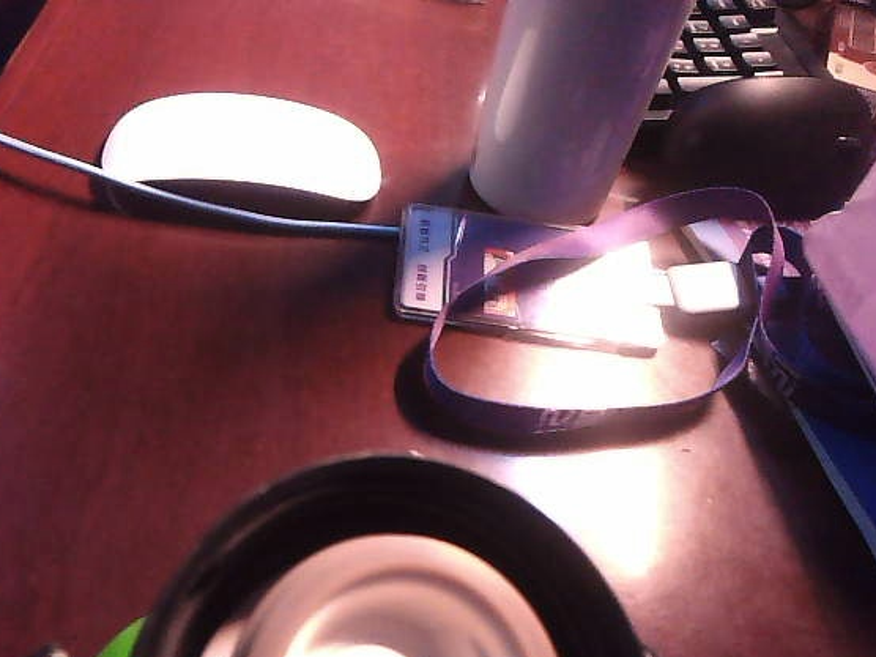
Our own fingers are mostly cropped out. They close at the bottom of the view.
> Could you estimate how far the white mouse is from the fingertips of the gripper, in meters? Format: JSON
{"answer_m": 0.25}
> Sideways, where's the white flask compared to the fingertips, in meters? Format: JSON Use signs: + is right.
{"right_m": 0.06}
> What distance along the pointing axis separates the jaws from the white flask, in meters? Format: JSON
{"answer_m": 0.22}
